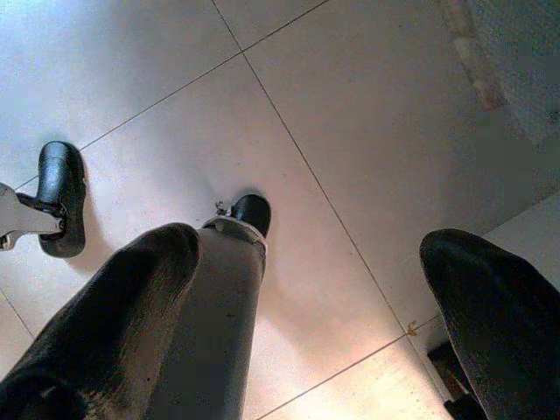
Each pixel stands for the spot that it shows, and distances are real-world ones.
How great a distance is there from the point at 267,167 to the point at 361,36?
0.254 meters

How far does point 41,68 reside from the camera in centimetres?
54.9

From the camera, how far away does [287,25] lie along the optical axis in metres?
0.541

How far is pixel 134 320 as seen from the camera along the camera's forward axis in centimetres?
6.4

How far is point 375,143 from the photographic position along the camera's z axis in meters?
0.575

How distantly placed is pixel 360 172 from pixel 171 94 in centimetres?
33.1

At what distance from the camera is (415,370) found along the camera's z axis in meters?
0.650

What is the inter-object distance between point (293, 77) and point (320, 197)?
197mm

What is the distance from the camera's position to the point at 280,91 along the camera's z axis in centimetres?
55.8

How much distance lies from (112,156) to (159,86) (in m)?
0.137

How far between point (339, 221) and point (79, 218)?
1.422ft

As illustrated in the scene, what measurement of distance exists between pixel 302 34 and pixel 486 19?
0.288 metres

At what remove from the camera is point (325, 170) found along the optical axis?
58.0cm

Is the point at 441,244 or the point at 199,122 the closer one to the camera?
the point at 441,244

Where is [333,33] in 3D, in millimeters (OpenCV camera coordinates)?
(88, -275, 547)

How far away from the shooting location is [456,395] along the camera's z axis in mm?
637

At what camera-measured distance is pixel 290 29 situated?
54.2 centimetres

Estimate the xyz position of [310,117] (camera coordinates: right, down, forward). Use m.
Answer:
(0.052, -0.147, 0.565)

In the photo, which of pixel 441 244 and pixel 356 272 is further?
pixel 356 272

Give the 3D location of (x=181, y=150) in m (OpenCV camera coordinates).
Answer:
(-0.157, -0.095, 0.574)
